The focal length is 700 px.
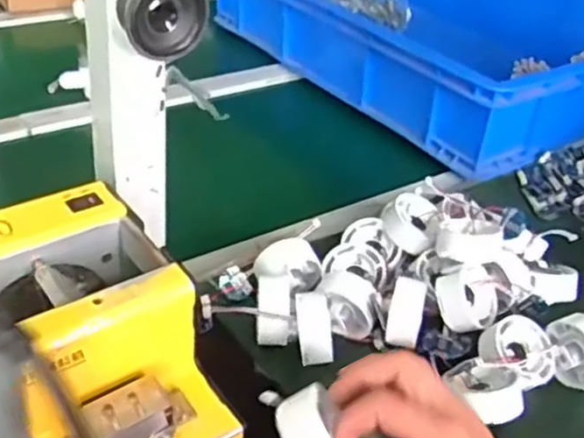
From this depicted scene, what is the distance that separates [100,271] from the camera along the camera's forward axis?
461mm

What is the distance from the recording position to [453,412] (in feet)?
1.246

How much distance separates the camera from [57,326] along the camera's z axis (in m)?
0.364

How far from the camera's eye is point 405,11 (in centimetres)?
110.8

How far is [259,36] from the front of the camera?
3.432ft

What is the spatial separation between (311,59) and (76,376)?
66.3 centimetres

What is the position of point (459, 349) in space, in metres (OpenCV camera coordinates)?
(0.131, 0.102, 0.553)

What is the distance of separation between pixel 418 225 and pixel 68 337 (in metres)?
0.355

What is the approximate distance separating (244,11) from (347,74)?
0.782 feet

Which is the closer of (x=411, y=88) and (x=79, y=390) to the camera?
(x=79, y=390)

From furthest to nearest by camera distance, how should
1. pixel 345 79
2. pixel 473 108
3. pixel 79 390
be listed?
pixel 345 79, pixel 473 108, pixel 79 390

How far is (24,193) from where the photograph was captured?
3.895ft

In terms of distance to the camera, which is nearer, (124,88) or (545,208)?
(124,88)

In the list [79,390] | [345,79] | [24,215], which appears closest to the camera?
[79,390]

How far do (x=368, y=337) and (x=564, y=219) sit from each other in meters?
0.305

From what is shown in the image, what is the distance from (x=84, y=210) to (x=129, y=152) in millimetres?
69

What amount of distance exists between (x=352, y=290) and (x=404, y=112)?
0.359 m

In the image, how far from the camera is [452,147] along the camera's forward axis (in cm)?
79.9

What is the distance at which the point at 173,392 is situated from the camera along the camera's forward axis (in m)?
0.410

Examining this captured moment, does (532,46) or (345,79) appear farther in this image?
(532,46)

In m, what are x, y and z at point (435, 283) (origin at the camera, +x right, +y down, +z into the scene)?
(0.120, 0.054, 0.590)

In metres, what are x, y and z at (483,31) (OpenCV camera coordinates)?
(0.315, -0.307, 1.141)

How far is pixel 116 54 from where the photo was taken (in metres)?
0.448
